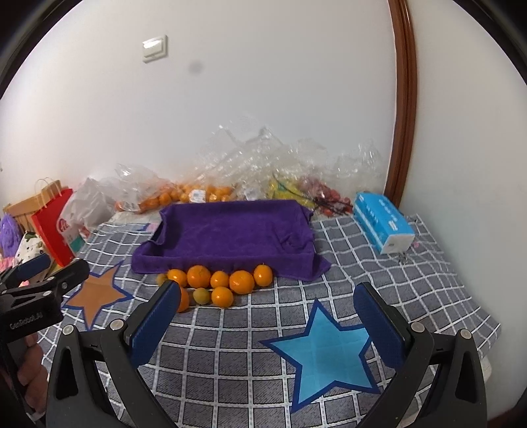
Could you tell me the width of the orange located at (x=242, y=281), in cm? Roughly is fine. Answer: I'd say 4 cm.
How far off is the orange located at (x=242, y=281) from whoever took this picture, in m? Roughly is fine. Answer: 0.31 m.
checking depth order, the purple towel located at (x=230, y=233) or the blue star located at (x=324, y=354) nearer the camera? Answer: The blue star is closer.
